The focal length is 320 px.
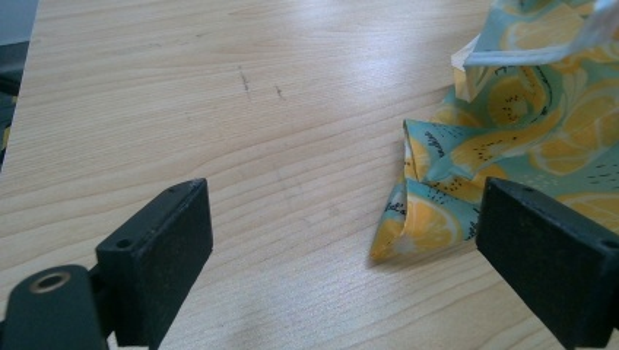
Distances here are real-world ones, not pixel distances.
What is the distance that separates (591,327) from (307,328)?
9.8 centimetres

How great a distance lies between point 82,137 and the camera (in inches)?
7.80

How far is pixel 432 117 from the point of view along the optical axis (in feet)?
0.68

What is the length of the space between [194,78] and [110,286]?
202 millimetres

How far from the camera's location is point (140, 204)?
170 mm

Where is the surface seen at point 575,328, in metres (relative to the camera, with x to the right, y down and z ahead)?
(0.055, 0.032, 0.065)

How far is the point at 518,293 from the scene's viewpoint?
0.267 feet

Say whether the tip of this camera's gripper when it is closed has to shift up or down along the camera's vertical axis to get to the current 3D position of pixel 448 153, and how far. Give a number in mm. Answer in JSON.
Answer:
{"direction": "up", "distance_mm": 19}

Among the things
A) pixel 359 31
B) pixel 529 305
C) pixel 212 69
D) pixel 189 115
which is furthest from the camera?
pixel 359 31

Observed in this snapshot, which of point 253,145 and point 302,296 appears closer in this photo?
point 302,296

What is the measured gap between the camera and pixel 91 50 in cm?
25.3

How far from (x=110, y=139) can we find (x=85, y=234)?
0.07 metres

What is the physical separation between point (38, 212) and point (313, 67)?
0.19m

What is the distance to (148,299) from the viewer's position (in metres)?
0.06

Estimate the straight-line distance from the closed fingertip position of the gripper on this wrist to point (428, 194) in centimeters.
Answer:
5.8

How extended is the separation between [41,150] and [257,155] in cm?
13.3

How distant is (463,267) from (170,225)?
0.447 feet

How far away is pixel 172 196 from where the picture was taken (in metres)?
0.08

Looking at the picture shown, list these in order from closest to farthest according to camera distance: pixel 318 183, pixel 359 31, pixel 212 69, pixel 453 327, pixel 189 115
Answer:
pixel 453 327, pixel 318 183, pixel 189 115, pixel 212 69, pixel 359 31

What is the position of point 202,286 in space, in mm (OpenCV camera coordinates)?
(-49, 51, 145)

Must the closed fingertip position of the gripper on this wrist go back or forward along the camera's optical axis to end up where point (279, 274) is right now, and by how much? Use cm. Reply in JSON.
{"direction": "forward", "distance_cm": 3.5}

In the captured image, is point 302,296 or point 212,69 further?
point 212,69

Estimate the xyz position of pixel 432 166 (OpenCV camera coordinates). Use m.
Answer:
(0.065, -0.004, 0.167)

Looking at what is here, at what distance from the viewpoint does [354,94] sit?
0.736ft

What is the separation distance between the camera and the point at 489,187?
3.55 inches

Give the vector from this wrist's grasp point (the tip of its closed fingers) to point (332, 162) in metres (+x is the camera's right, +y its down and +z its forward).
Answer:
(0.004, -0.015, 0.074)

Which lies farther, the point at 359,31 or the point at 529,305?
the point at 359,31
